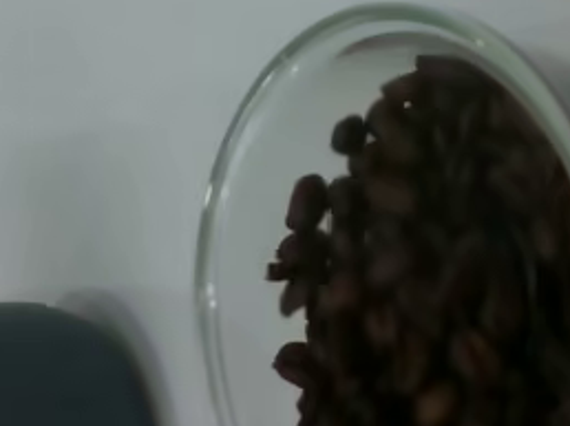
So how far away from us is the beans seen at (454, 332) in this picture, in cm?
19.8 cm
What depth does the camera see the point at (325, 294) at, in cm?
21.6 cm
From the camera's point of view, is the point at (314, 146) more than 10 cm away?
yep
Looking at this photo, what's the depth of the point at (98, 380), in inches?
14.5 in
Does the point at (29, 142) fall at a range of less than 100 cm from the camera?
yep
